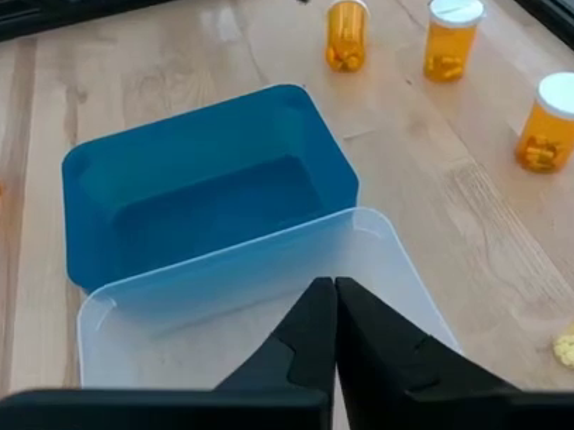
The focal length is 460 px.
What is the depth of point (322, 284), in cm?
10.1
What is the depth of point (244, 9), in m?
0.55
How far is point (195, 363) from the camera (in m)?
0.30
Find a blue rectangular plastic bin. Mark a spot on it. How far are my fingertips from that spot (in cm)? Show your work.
Where the fingertips would meet: pixel (331, 294), depth ≈ 10.9 cm
Blue rectangular plastic bin: pixel (217, 176), depth ≈ 38.8 cm
Forward = object depth − fingertip depth = 38.8 − 10.9 = 27.9 cm
Right of the fingertips ≈ -6.9 cm
Down from the fingertips ≈ -5.2 cm
Distance = √(forward² + right² + down²) = √(27.9² + (-6.9)² + (-5.2)²) = 29.2 cm
